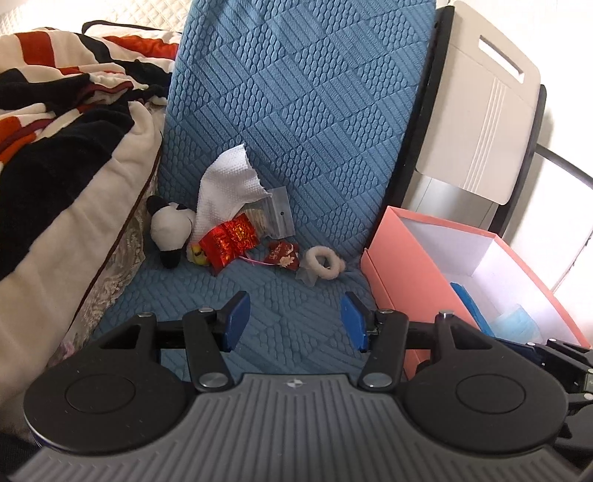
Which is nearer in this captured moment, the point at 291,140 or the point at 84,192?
the point at 84,192

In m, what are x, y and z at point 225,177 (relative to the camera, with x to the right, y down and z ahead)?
(-0.105, -0.084, 0.389)

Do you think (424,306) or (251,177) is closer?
(424,306)

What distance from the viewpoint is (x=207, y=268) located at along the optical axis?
1.215 ft

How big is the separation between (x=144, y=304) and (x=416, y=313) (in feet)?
1.07

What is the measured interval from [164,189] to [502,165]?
2.065 feet

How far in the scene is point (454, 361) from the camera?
0.206 feet

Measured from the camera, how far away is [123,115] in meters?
0.30

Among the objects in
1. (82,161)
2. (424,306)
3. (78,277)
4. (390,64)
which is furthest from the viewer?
(390,64)

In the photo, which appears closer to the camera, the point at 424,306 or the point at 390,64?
the point at 424,306

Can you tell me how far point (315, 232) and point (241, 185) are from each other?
141 millimetres

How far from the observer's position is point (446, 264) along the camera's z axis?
51.2 cm

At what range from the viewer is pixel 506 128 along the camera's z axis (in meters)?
0.41

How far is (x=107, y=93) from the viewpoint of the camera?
0.30m

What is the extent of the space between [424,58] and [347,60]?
0.401ft

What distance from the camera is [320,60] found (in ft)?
1.10

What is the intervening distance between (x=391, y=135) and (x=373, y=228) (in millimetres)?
157

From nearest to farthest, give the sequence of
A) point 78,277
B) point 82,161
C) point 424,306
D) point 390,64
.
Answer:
point 78,277 → point 82,161 → point 424,306 → point 390,64

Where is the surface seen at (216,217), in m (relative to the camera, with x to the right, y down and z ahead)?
(-0.121, -0.027, 0.405)

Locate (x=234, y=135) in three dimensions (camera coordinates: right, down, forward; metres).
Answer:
(-0.091, -0.143, 0.375)

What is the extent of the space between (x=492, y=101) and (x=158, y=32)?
0.91m

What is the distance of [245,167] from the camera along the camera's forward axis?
37.6 centimetres

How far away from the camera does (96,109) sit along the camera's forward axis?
0.27 m
